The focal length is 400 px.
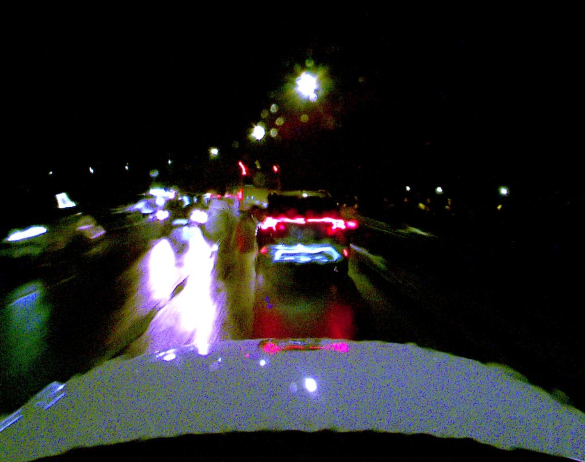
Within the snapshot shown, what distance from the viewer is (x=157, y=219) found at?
601 inches

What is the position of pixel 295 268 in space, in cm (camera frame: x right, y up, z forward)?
(5, -58, 640)

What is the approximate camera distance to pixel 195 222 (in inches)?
600

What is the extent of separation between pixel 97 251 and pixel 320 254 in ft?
22.4

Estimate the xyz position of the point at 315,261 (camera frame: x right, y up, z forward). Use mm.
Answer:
(359, -482, 6493)

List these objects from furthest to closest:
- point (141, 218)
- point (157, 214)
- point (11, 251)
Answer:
point (141, 218) → point (157, 214) → point (11, 251)

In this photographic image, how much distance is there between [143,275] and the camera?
23.9 feet

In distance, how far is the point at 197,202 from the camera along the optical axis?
56.7ft

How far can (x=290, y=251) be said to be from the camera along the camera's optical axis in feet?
21.0

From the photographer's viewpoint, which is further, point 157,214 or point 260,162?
point 260,162

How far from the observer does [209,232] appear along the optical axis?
1478cm

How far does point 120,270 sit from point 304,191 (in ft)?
12.9

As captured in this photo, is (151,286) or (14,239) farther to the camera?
(14,239)

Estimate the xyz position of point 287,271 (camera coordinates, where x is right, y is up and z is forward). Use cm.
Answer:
(-8, -63, 639)

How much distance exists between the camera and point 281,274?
6.16m

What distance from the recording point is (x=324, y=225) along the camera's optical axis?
6491 mm

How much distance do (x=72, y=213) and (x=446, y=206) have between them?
35.7 feet

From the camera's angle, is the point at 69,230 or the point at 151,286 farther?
the point at 69,230

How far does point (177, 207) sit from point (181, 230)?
91 centimetres

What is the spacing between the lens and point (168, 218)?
15.1 metres

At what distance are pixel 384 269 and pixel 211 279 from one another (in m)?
3.19

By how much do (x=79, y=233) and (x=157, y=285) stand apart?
4456 mm

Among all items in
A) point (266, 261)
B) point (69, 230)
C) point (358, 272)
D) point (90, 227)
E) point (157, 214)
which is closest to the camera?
point (266, 261)
